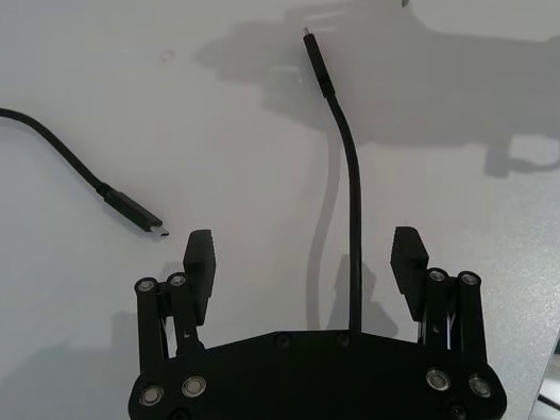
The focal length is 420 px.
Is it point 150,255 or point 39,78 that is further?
point 39,78

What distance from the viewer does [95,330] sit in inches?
7.29

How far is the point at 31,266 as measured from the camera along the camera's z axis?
19.6cm

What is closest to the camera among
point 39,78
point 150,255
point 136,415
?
point 136,415

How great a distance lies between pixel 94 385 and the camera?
0.177 m

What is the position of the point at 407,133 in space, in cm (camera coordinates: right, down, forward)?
(7.1, -4.3, 23.0)

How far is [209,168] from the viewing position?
0.216m

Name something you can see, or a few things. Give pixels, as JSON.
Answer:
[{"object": "cable", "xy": [354, 158]}]

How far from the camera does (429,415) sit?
0.295ft

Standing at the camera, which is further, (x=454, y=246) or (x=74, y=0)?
(x=74, y=0)

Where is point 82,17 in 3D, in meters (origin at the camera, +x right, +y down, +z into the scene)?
(-0.119, -0.116, 0.251)

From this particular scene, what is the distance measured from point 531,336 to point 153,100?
0.741 feet

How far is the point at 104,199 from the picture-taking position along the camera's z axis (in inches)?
7.91

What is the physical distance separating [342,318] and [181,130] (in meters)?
0.127

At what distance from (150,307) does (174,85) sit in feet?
0.464

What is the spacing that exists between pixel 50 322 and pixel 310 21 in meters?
0.218

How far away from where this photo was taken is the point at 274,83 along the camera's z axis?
0.784ft

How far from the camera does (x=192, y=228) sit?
0.203 metres
